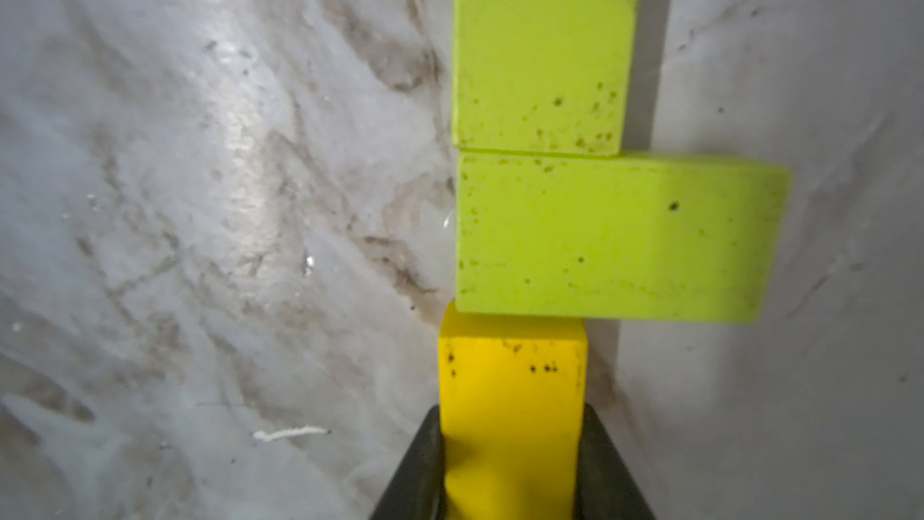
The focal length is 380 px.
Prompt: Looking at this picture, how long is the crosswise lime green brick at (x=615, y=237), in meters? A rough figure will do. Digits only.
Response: 0.06

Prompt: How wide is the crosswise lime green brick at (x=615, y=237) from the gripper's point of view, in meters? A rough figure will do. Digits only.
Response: 0.03

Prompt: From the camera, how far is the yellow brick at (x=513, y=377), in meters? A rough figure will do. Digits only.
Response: 0.08

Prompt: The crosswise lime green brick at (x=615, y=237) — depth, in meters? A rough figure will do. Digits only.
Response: 0.07

